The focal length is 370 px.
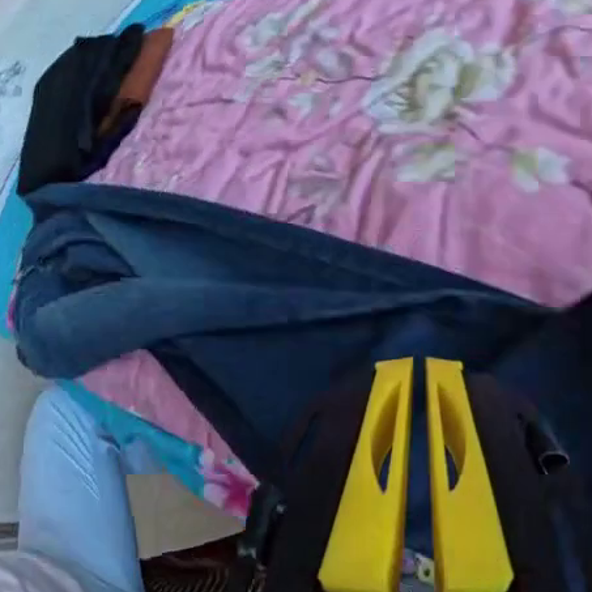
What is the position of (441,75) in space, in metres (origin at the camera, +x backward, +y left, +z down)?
(-0.393, -0.156, -0.280)

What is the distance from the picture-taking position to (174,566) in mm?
491

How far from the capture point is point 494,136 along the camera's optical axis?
0.32 meters

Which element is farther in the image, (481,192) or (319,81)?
(319,81)

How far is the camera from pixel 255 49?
2.014 ft

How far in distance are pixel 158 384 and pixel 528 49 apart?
620 millimetres

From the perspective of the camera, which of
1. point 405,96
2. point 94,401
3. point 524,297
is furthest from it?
point 94,401

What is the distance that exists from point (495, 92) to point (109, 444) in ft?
2.67

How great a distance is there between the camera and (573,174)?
26.5 cm

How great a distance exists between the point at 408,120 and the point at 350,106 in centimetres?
9.4

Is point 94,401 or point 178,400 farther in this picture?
point 94,401

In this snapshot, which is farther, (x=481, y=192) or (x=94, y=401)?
(x=94, y=401)

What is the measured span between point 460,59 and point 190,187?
401 mm

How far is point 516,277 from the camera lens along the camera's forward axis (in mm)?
262

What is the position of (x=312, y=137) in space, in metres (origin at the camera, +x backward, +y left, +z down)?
(-0.458, -0.013, -0.201)

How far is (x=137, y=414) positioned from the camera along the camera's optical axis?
0.48 m

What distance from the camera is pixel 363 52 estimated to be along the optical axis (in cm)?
47.8

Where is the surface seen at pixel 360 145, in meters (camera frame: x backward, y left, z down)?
(-0.411, -0.065, -0.175)

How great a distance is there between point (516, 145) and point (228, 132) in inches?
16.23

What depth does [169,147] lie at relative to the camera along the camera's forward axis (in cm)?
62.2

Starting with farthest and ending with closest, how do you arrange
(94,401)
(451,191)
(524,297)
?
(94,401) > (451,191) > (524,297)

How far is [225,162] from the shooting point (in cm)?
52.2

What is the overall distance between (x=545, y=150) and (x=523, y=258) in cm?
12.5
